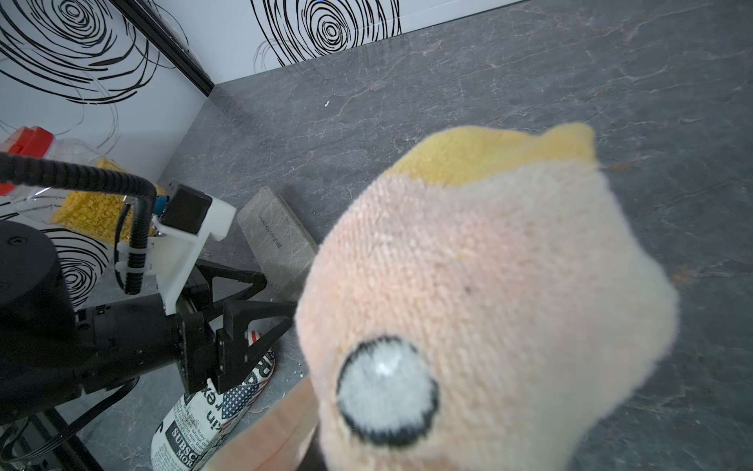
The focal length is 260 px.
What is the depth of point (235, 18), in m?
0.578
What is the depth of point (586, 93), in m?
0.284
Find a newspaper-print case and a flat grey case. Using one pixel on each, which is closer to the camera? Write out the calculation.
Newspaper-print case: pixel (211, 407), depth: about 27.2 cm
Flat grey case: pixel (277, 241), depth: about 33.6 cm
Compare the depths: 27.2 < 33.6
Closer to the camera: newspaper-print case
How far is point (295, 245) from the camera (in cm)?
32.0
